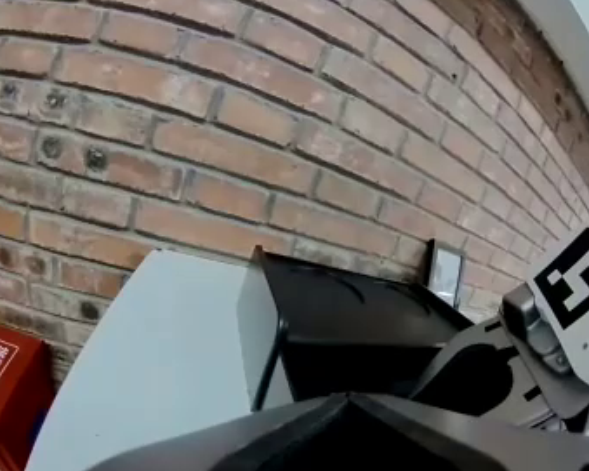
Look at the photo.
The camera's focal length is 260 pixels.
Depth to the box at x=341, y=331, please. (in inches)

7.2 inches

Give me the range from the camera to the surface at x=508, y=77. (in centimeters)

39.7 centimeters

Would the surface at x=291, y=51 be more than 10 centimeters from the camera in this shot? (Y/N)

Y

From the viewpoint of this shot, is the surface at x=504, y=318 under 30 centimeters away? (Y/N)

Y

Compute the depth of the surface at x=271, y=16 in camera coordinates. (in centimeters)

31.3 centimeters

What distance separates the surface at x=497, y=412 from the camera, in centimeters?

10.8 centimeters

